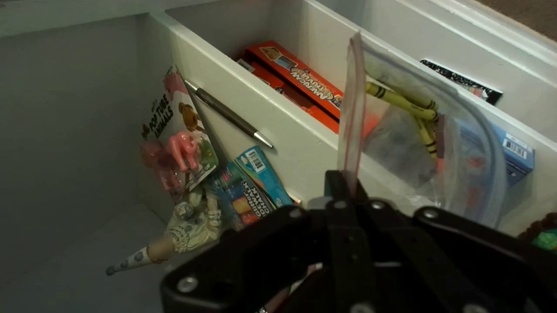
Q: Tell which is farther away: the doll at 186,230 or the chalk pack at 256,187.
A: The doll is deeper.
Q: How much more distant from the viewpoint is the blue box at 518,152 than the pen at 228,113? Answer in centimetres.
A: I'd say 7.3 centimetres.
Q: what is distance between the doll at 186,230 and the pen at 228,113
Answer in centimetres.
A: That's roughly 18.1 centimetres.
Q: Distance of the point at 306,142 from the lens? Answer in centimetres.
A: Looks like 32.2 centimetres.
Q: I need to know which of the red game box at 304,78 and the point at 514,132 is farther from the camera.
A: The more distant is the red game box at 304,78.
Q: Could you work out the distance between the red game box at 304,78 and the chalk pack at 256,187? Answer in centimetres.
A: It's about 30.6 centimetres.
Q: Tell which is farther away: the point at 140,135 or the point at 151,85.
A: The more distant is the point at 140,135.
